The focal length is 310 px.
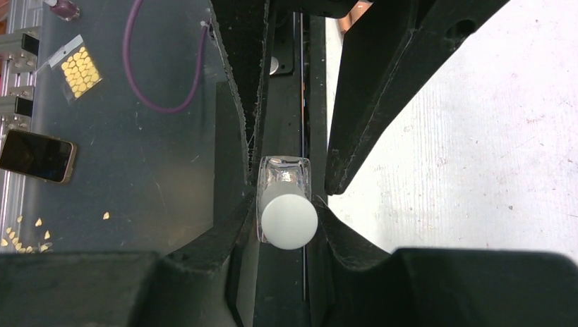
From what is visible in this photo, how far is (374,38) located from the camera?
105 mm

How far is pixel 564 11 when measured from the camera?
1.246 feet

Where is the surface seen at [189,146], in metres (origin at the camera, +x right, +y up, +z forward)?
(-0.155, 0.027, 0.476)

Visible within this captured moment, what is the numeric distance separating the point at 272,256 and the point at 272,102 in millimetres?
222

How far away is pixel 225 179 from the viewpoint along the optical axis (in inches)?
17.91

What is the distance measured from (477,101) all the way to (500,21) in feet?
0.365

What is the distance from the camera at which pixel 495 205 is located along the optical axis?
372 mm

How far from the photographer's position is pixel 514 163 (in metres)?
0.372

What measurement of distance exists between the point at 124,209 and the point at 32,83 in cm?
32.3

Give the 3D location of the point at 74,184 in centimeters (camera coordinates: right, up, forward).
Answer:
(-36.6, -3.6, 51.9)

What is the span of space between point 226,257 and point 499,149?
41.5cm

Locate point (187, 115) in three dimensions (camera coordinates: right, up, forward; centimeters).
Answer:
(-16.0, 7.6, 48.4)

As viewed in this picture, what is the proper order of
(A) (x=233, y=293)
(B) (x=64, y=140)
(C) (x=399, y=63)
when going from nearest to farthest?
(A) (x=233, y=293) → (C) (x=399, y=63) → (B) (x=64, y=140)

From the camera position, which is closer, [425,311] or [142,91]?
[425,311]

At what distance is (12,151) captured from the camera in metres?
0.542

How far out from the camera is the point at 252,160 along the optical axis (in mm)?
118

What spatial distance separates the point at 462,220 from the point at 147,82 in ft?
1.687

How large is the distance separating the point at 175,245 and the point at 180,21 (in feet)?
1.196

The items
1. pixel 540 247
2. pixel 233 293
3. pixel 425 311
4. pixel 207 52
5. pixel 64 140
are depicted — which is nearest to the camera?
pixel 425 311

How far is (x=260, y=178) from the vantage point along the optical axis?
0.123 m

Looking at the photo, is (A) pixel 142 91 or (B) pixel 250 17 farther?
(A) pixel 142 91

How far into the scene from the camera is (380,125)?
4.31 inches

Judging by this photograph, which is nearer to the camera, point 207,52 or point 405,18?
point 405,18
